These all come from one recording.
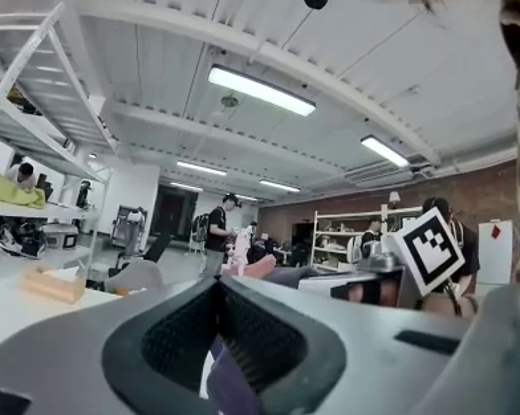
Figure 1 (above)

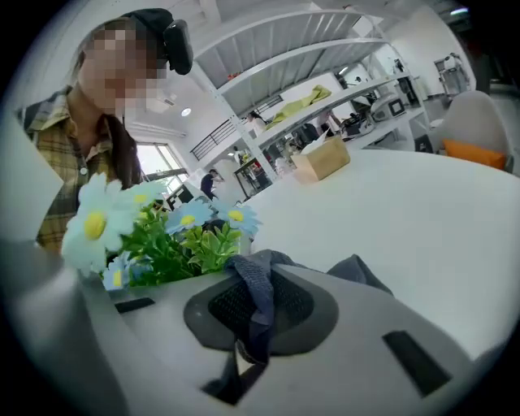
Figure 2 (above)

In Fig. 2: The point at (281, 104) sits 600 centimetres from the camera.
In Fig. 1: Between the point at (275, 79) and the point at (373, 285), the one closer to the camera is the point at (373, 285).
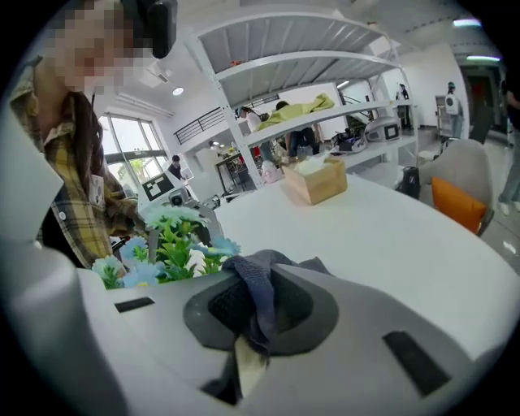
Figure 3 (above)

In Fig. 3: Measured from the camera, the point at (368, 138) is 104 centimetres away.
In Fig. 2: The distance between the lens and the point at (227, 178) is 278 centimetres.
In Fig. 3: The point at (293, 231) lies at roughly 26 centimetres from the camera.
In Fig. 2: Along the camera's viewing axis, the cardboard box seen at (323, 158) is 30 centimetres out.
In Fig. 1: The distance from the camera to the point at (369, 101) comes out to 225 centimetres.
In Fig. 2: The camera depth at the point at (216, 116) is 574 centimetres.
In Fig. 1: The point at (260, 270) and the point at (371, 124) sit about 271 centimetres from each other.
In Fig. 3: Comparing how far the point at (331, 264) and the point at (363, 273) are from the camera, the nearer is the point at (363, 273).
